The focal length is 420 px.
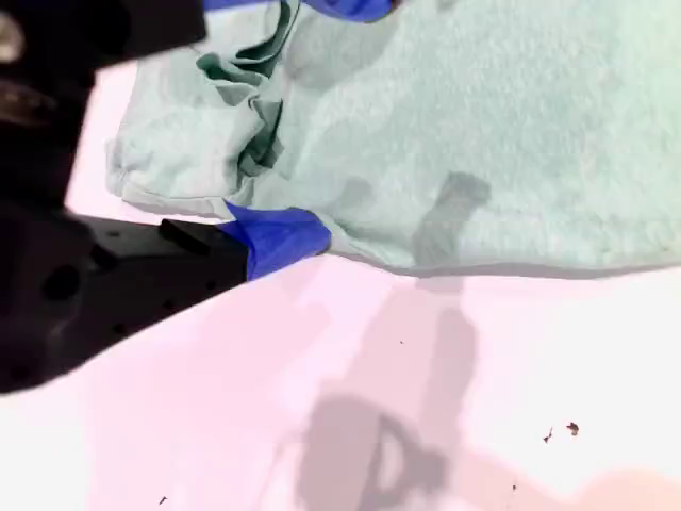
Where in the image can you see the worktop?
[447, 405]

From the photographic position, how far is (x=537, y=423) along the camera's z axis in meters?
0.10
